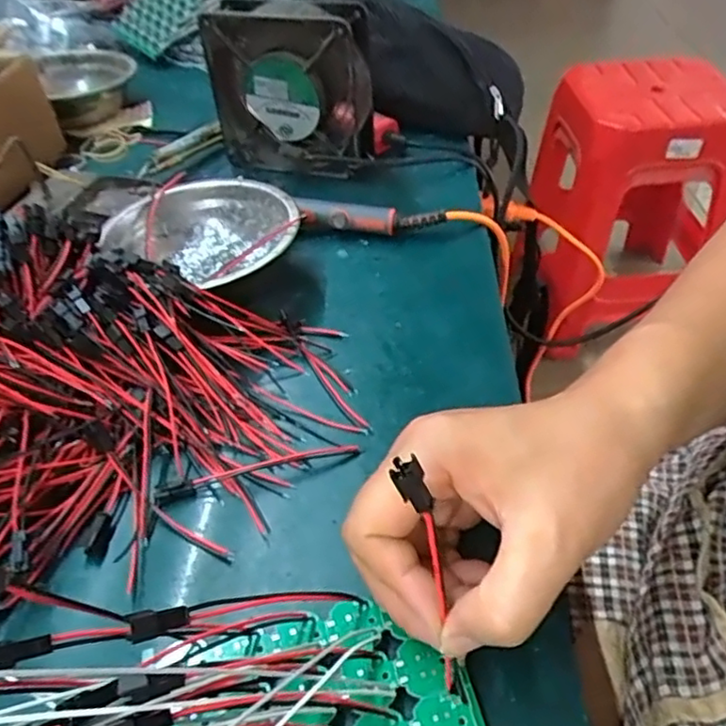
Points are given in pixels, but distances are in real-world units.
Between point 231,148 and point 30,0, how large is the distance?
0.384m

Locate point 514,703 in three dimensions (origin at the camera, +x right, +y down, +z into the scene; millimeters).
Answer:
(56, 126, 241)

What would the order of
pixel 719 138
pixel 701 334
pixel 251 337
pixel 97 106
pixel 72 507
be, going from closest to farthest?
pixel 701 334
pixel 72 507
pixel 251 337
pixel 97 106
pixel 719 138

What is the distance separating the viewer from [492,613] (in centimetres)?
20.8

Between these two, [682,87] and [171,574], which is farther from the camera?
[682,87]

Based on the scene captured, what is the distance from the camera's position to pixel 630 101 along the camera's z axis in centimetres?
113.1

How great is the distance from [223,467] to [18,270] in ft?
0.504

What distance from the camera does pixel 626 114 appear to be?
1.117 m

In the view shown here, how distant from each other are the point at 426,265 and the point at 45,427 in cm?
25.5

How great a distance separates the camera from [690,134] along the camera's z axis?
3.550ft

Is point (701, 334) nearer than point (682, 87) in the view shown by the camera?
Yes

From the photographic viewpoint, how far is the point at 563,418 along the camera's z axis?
0.238 m

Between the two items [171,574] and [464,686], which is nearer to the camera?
[464,686]

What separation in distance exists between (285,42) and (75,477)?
0.335m

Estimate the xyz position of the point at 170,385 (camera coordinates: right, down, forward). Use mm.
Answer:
(-101, 12, 341)

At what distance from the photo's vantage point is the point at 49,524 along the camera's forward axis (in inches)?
11.59

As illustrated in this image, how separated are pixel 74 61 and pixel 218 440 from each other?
526 millimetres

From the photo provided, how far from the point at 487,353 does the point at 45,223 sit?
10.31 inches

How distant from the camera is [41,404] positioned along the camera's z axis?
1.015ft

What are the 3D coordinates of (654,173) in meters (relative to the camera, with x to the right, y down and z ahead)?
(0.499, -0.325, 1.112)

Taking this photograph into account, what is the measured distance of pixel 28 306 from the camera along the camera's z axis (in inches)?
13.37

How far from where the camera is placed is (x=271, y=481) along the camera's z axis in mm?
321

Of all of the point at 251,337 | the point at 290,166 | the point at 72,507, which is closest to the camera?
the point at 72,507
